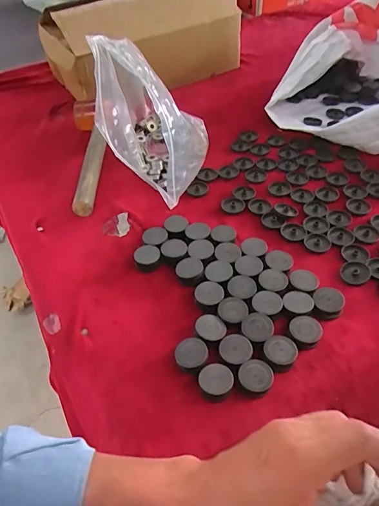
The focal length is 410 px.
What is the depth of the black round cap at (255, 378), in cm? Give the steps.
Endpoints: (255, 359), (255, 396)
Actual size ≈ 3.7 cm
Size in pixels = 396 - 359 = 37 px
Distance from the camera = focal length × actual size / size in pixels = 410 × 3.7 / 37 = 41.0 cm
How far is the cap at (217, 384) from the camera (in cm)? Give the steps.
Endpoints: (215, 363), (215, 401)
Actual size ≈ 3.6 cm
Size in pixels = 401 - 363 = 38 px
Distance from the camera = focal length × actual size / size in pixels = 410 × 3.6 / 38 = 38.8 cm
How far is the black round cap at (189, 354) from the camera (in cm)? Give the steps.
Endpoints: (174, 354), (208, 354)
Actual size ≈ 3.6 cm
Size in pixels = 208 - 174 = 34 px
Distance from the camera = focal length × actual size / size in pixels = 410 × 3.6 / 34 = 43.4 cm
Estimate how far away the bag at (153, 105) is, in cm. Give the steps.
Endpoints: (86, 36), (202, 165)
Actual size ≈ 26.0 cm
Size in pixels = √((202 - 86)² + (165 - 36)²) = 173 px
Distance from the camera = focal length × actual size / size in pixels = 410 × 26.0 / 173 = 61.6 cm
